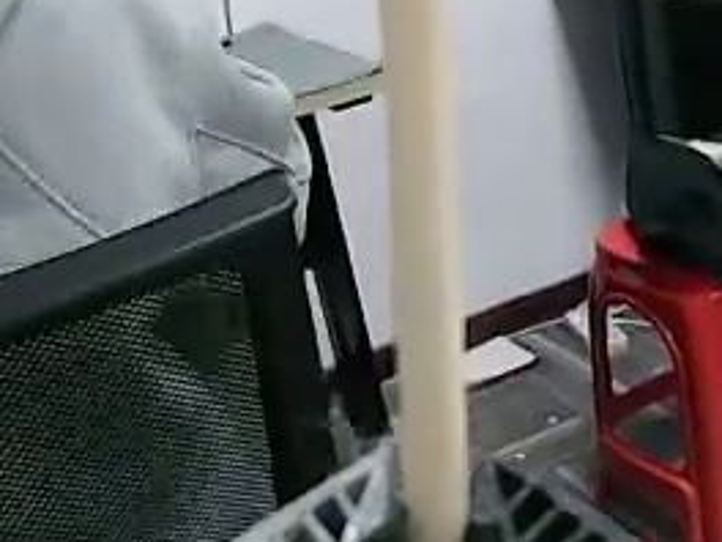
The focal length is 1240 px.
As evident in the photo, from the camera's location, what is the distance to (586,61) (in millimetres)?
2021

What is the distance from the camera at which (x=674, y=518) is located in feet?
4.771

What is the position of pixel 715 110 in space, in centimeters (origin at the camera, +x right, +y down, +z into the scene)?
(56.7, -25.6, 195.4)

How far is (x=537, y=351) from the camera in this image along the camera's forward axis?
77.77 inches

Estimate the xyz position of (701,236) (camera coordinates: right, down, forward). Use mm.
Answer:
(354, -35, 1273)

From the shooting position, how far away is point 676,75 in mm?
1904

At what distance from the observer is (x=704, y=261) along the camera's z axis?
1.279 m

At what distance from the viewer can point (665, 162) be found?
1318 millimetres

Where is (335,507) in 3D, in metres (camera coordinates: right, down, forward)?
(-0.002, 0.022, 0.115)

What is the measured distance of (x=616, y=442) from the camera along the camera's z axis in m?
1.575

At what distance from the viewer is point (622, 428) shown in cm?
165.1

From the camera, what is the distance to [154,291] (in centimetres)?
56.2
